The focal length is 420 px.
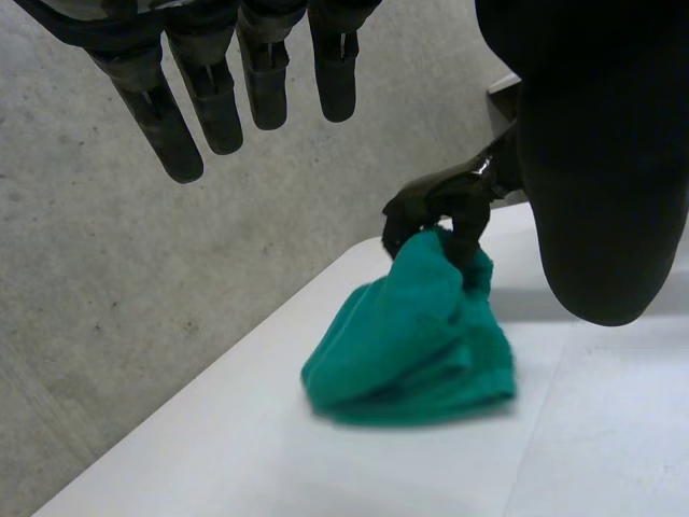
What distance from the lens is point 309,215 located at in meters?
0.904

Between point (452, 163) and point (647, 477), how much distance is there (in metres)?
1.226

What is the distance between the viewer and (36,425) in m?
0.534

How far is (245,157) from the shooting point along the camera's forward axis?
0.805 meters

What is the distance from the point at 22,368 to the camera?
531 millimetres

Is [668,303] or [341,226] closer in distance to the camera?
[668,303]

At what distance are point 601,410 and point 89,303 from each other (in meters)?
0.618

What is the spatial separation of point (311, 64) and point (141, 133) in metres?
0.451

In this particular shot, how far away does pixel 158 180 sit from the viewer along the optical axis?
0.682 metres

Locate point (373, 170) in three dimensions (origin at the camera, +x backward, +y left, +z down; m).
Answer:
(-1.073, -0.069, -0.232)

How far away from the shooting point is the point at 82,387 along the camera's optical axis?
0.574 metres

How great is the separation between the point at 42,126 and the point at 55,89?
60mm

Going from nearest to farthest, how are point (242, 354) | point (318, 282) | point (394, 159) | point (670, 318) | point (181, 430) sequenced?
1. point (670, 318)
2. point (181, 430)
3. point (242, 354)
4. point (318, 282)
5. point (394, 159)

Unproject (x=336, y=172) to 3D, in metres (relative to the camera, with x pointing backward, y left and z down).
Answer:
(-0.975, 0.021, -0.206)

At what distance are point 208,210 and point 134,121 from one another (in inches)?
7.05

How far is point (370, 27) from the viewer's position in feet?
3.721

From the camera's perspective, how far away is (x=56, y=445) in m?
0.546

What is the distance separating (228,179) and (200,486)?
1.718ft

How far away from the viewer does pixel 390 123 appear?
45.03 inches

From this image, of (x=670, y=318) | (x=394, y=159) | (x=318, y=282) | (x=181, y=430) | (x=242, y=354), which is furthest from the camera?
(x=394, y=159)

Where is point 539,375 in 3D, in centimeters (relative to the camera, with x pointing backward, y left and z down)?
(-34.3, -15.8, 9.2)

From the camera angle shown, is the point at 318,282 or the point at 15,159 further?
the point at 318,282

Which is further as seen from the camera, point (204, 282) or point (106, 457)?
point (204, 282)
